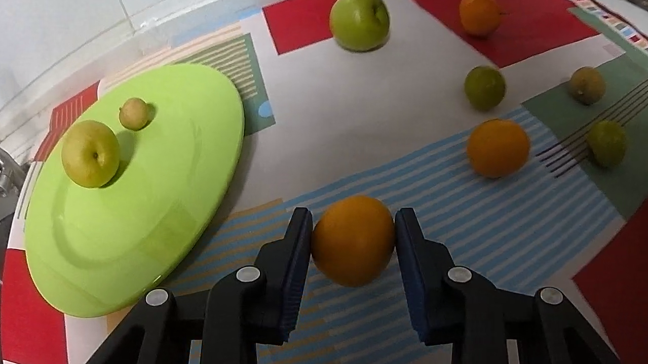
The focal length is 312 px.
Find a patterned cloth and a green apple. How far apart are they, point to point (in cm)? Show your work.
Patterned cloth: at (305, 77), depth ~ 23.5 cm
Green apple: at (359, 20), depth ~ 22.4 cm
Gap across the image ~ 5.8 cm
Depth gap = 23.5 - 22.4 = 1.1 cm
Total distance = sqrt(gap across the image**2 + depth gap**2) = sqrt(5.8**2 + 1.1**2) = 5.9 cm
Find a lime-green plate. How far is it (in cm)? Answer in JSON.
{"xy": [153, 198], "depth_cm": 16.5}
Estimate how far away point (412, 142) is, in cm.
18.1
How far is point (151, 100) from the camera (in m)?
0.227
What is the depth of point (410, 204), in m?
0.155
